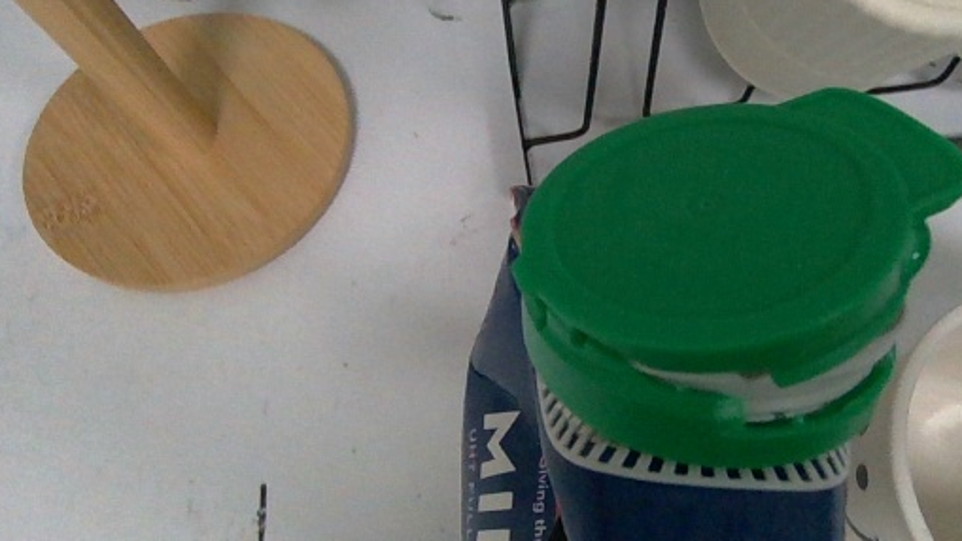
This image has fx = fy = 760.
Question: How far does the green cap located at (734, 237) lie from the point of view of this shot? Spell it out.
Answer: Six centimetres

Question: Would you mind estimating how wide the green cap located at (734, 237) is? Spell it out.
Answer: Three centimetres

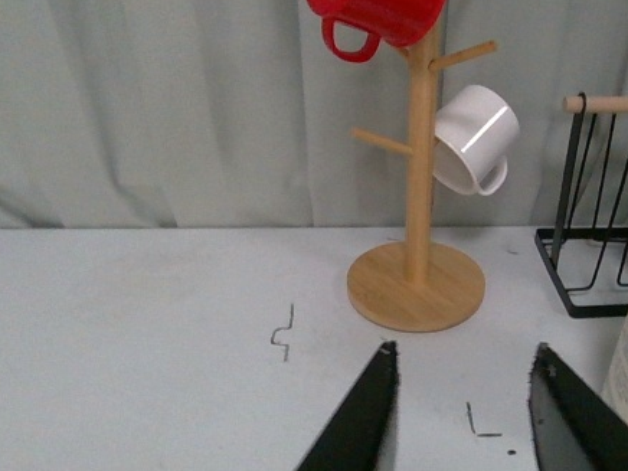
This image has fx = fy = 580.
Question: How far does the small white cup located at (477, 127) lie from the point of view of this shot? Spell it out.
Answer: Forty-six centimetres

